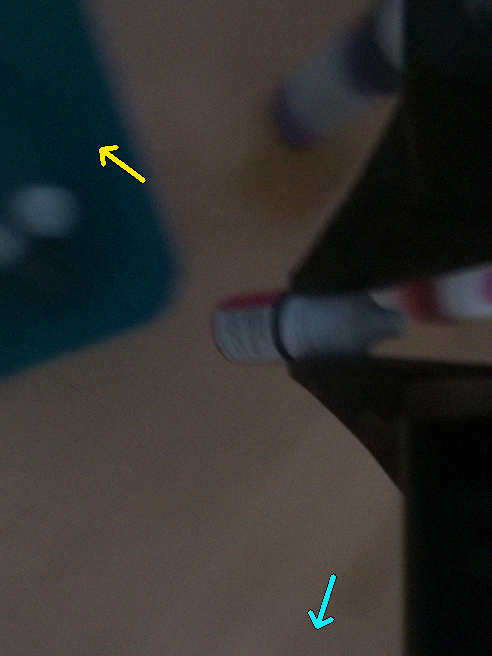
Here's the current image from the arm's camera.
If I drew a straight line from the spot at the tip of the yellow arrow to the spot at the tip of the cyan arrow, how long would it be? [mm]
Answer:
310
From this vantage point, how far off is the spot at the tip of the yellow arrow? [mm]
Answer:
204
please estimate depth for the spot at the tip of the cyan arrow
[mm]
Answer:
277
